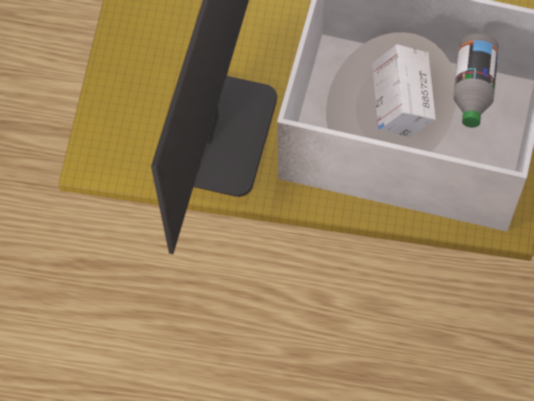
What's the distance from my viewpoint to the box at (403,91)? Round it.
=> about 2.4 m
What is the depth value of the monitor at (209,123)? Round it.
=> about 2.4 m
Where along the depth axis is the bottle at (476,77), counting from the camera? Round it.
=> about 2.4 m
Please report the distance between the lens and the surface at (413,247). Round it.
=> about 3.2 m
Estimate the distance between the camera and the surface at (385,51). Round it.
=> about 2.5 m
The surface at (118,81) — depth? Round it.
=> about 2.6 m
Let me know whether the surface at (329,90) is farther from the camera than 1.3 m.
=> yes
